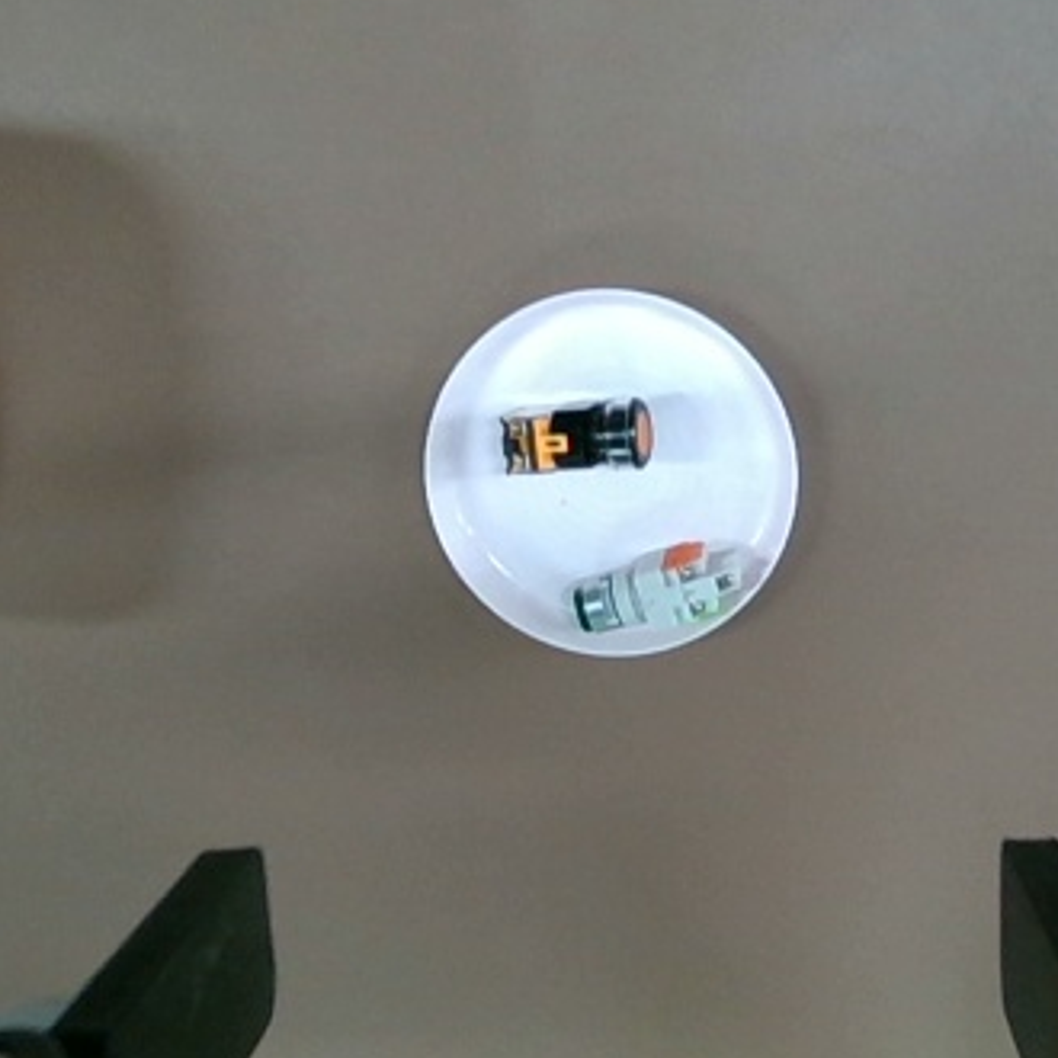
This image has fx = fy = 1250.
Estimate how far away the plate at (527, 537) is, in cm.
63.5
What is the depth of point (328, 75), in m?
0.604
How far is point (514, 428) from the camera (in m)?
0.593
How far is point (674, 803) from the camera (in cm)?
65.7
